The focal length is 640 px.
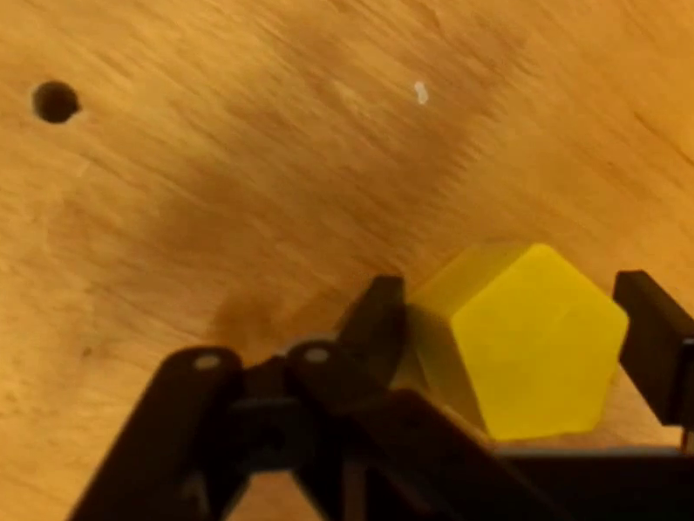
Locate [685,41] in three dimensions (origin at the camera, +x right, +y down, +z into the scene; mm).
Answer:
(99, -64, 180)

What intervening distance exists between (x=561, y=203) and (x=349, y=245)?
6.2 centimetres

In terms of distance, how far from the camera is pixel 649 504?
0.277ft

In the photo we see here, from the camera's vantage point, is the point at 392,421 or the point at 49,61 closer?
the point at 392,421

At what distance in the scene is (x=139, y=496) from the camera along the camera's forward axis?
0.284 ft

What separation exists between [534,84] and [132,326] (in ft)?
0.42

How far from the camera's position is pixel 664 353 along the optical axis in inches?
5.51

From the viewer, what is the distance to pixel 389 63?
17.5 cm

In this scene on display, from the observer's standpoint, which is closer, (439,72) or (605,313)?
(605,313)

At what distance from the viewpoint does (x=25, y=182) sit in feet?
0.54

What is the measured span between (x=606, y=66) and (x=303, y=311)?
0.11 metres

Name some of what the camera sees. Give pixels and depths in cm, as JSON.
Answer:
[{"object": "yellow block", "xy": [541, 346], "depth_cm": 13.7}]

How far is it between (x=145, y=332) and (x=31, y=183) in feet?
0.15

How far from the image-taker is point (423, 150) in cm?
17.5

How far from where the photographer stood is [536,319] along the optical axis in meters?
0.14

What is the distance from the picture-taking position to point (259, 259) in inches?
6.71

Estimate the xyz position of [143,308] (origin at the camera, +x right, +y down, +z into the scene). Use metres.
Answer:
(-0.052, 0.012, 0.169)

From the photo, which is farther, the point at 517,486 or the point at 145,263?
the point at 145,263
